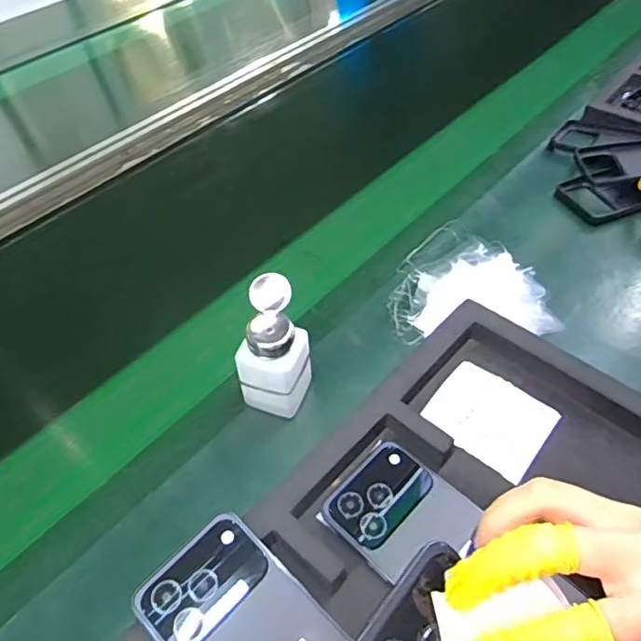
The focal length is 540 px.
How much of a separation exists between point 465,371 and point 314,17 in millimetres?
2076

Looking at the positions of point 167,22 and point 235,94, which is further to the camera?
point 167,22

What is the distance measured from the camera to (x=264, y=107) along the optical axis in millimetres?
920

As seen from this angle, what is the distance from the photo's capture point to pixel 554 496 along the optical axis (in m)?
0.228

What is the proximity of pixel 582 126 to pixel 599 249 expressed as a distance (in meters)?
0.243

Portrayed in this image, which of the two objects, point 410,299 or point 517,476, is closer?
point 517,476

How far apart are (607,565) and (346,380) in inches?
13.31

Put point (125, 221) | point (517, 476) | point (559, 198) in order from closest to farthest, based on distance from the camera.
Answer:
point (517, 476)
point (559, 198)
point (125, 221)

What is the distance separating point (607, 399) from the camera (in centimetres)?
39.6

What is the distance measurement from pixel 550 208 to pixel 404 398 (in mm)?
405

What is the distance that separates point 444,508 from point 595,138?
61.5cm

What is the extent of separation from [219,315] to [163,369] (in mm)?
107

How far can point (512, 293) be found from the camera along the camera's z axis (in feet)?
1.795

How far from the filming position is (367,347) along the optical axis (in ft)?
1.819

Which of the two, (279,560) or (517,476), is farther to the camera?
(517,476)

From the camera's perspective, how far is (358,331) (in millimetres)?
568

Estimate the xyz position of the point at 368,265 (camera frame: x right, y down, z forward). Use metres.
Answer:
(0.055, -0.062, 0.622)

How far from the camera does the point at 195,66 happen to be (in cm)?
243.6

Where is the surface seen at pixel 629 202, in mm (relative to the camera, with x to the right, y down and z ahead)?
(379, -145, 667)

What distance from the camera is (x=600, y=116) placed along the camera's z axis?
2.516 feet

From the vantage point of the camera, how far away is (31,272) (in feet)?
2.480

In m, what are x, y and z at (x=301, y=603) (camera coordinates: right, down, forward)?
(-0.011, 0.165, 0.318)

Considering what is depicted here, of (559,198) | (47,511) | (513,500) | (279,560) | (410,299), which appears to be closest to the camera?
(513,500)
